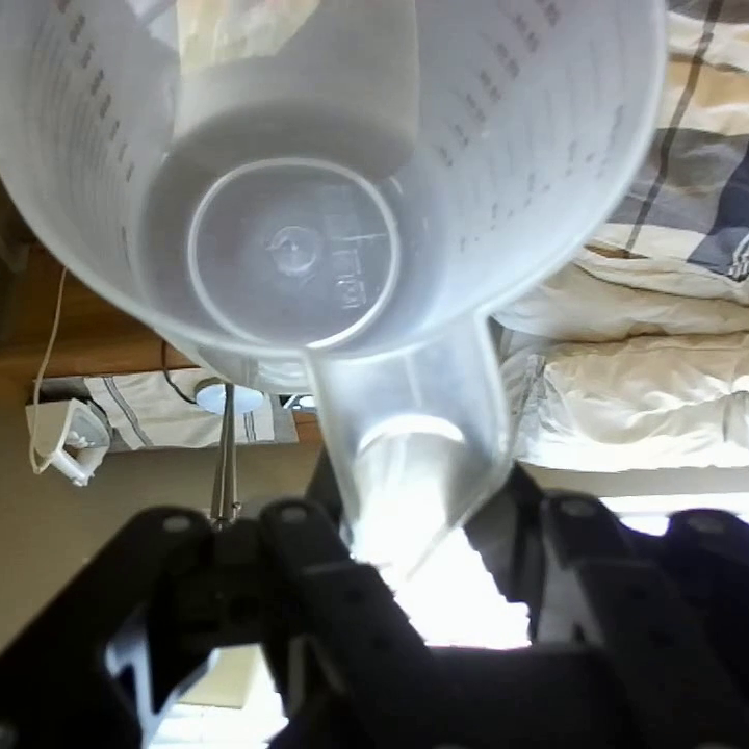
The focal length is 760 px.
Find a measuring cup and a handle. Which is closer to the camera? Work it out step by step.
Measuring cup: at (309, 170), depth ≈ 23.1 cm
Handle: at (411, 402), depth ≈ 15.1 cm
Compare the depths: 15.1 < 23.1
Closer to the camera: handle
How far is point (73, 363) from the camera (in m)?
1.36
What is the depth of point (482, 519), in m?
0.14
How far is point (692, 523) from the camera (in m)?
0.12
